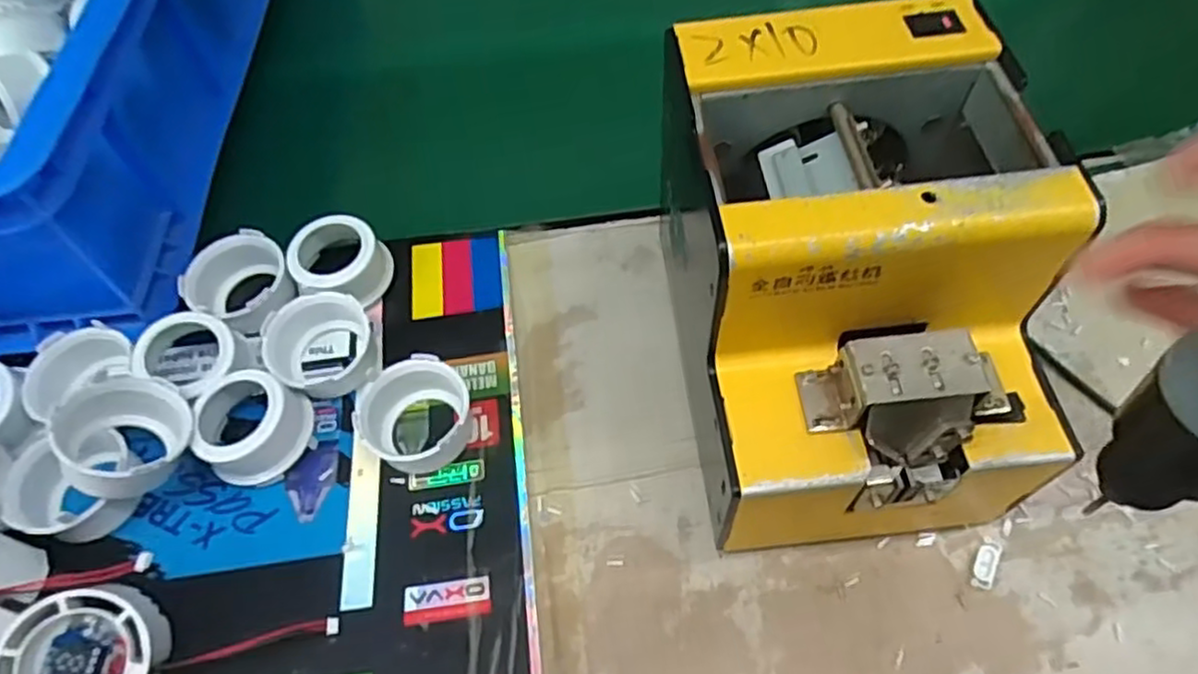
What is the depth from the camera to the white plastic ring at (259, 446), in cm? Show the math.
Edge pixels: (193, 425), (315, 425)
Physical size across the view ≈ 6.0 cm
Apparent size = 315 - 193 = 122 px
Focal length ≈ 710 px
Distance = focal length × physical size / apparent size = 710 × 6.0 / 122 = 34.9 cm
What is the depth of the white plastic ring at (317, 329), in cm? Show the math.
Edge pixels: (261, 345), (379, 345)
Physical size across the view ≈ 6.2 cm
Apparent size = 379 - 261 = 118 px
Distance = focal length × physical size / apparent size = 710 × 6.2 / 118 = 37.3 cm
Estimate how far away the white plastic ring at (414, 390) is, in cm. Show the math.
Edge pixels: (353, 416), (472, 416)
Physical size across the view ≈ 5.9 cm
Apparent size = 472 - 353 = 119 px
Distance = focal length × physical size / apparent size = 710 × 5.9 / 119 = 35.2 cm
